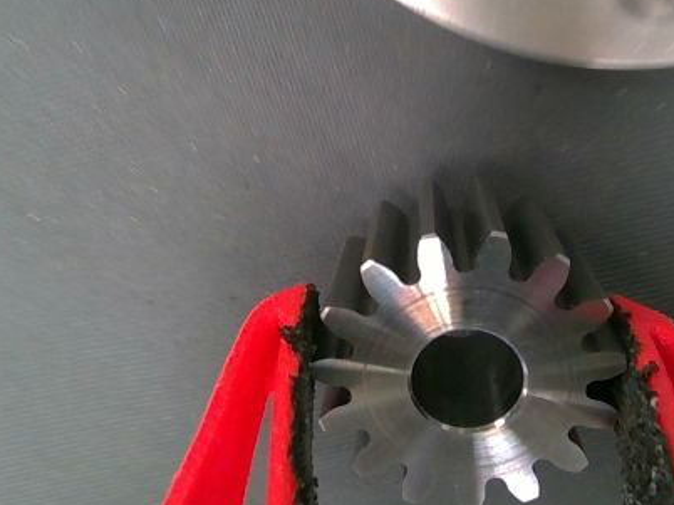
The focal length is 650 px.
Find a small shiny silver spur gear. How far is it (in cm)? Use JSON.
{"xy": [468, 369], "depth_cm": 8.6}
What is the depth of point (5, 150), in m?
0.117
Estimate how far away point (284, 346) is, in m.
0.082
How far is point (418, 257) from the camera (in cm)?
8.5
